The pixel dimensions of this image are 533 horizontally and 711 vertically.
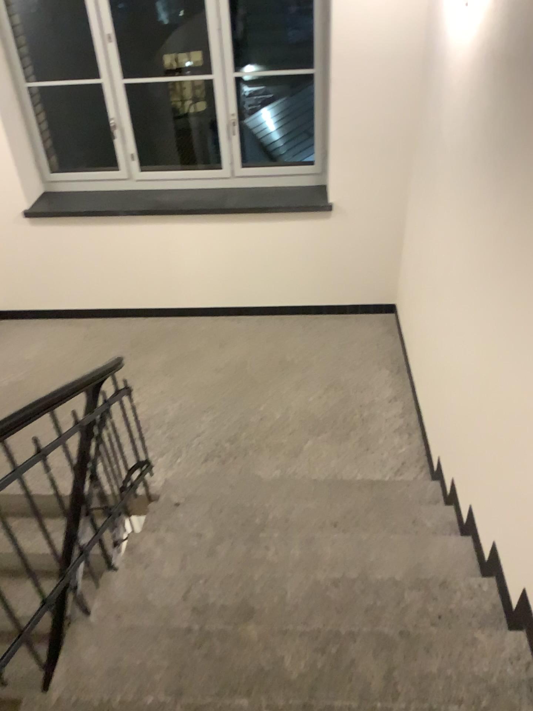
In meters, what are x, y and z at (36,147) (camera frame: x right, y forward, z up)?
(-1.77, 4.53, 1.55)

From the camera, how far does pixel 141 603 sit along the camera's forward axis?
7.34 feet

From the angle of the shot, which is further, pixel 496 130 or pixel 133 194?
pixel 133 194

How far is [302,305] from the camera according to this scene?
194 inches

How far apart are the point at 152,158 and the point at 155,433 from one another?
87.9 inches

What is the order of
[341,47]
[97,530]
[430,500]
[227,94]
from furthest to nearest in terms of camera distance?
[227,94]
[341,47]
[430,500]
[97,530]

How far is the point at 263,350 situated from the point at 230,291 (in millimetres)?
660

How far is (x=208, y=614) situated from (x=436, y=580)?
90 centimetres

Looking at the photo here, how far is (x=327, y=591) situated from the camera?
2.27m

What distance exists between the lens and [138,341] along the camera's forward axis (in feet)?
15.5

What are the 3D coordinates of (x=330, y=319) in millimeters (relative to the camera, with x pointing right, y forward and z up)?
(537, 4828, 235)

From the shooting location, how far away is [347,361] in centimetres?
442

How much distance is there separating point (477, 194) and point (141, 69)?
291 cm

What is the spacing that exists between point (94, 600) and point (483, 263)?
6.75ft

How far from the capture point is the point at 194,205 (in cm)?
455

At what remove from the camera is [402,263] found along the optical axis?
14.7ft

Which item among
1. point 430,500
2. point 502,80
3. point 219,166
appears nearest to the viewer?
point 502,80

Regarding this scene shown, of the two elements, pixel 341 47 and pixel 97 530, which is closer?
pixel 97 530

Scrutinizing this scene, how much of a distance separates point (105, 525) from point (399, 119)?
3.17 meters

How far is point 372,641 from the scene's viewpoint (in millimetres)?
1986

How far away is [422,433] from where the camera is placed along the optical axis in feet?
11.9

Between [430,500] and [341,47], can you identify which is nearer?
[430,500]

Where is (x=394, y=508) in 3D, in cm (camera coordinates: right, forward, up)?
(64, 291, -80)
